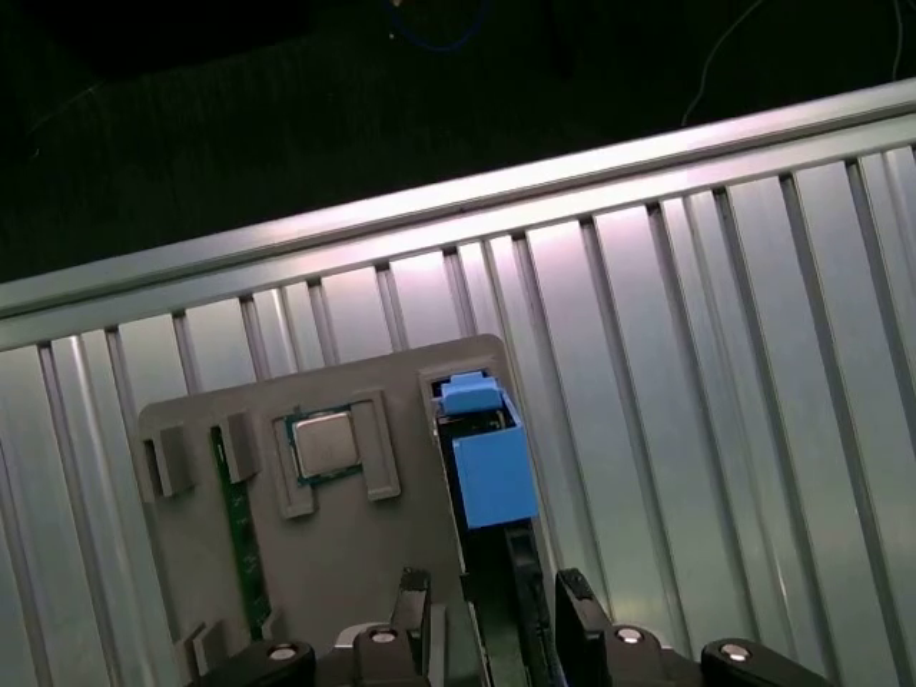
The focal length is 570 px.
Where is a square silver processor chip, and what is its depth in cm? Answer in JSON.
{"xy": [325, 442], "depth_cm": 30.3}
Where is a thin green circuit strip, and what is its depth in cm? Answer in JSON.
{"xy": [255, 601], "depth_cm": 29.5}
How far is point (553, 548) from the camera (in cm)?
32.1
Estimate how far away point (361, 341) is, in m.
0.321
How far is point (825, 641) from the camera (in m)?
0.322
